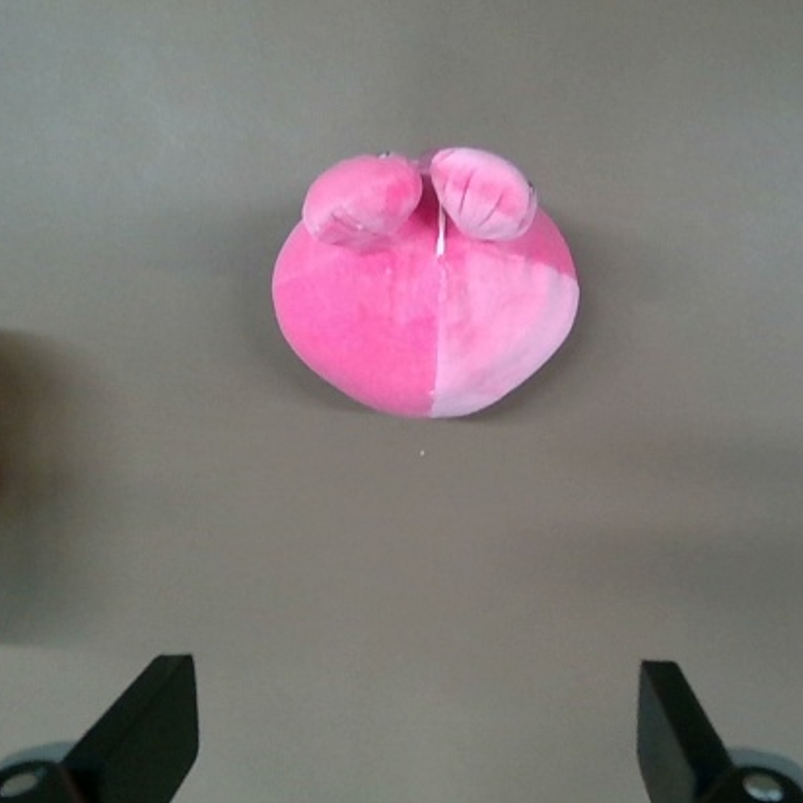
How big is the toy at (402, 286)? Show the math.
Actual size: about 18.3 cm
Opposite edges: (275, 298), (575, 271)
Size in the image = sqrt((575 - 275)^2 + (298 - 271)^2) = 301 px
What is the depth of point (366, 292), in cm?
41.0
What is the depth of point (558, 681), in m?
0.60
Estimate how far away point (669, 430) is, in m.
0.56
